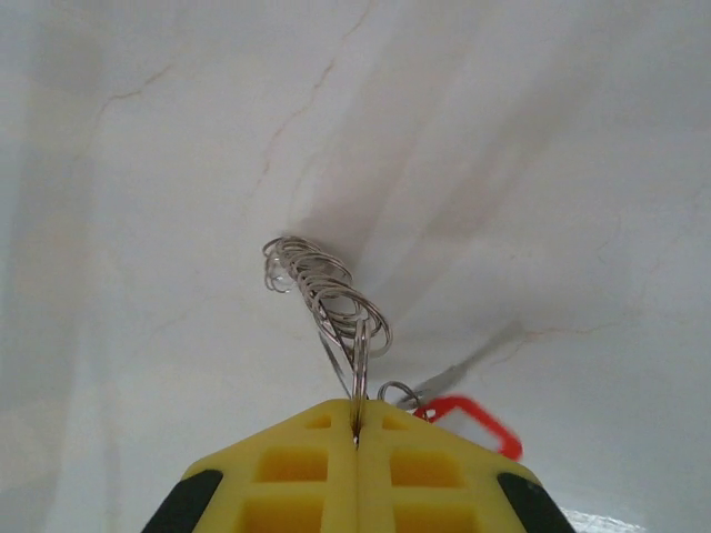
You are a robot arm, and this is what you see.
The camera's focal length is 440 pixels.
What's the depth of pixel [303, 103] in this frame? A rough figure will do. Spell it out.
=> Nine inches
does pixel [58, 473] sit closer to the lens than pixel [184, 238] does
Answer yes or no.
=> No
the depth at pixel [330, 187]? A rough figure will do. Spell it out.
=> Nine inches
